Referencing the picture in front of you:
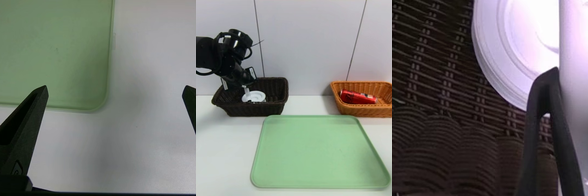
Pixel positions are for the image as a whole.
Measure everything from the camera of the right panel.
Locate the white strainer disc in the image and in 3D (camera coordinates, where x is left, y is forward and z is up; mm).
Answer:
[516,21], at (-16, 226, 44)

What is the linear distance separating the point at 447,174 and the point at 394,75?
3.62 inches

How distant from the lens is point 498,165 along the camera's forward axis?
8.22 inches

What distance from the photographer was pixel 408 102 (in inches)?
9.95

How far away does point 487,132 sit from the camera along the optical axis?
9.73 inches

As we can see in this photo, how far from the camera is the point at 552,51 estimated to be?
0.754ft

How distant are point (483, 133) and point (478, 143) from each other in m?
0.017

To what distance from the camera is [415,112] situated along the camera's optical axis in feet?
0.813

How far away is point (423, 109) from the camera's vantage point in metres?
0.253

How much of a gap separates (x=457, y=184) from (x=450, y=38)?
109 millimetres

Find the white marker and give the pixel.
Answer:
[587, 28]

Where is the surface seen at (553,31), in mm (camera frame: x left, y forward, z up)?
(-39, 235, 40)

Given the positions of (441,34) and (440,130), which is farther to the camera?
(441,34)

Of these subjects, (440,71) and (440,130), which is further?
(440,71)

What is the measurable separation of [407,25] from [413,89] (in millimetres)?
40

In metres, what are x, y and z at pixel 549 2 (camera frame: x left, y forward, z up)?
(-0.037, 0.234, 0.058)

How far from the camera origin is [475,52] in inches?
9.06

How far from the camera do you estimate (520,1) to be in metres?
0.227
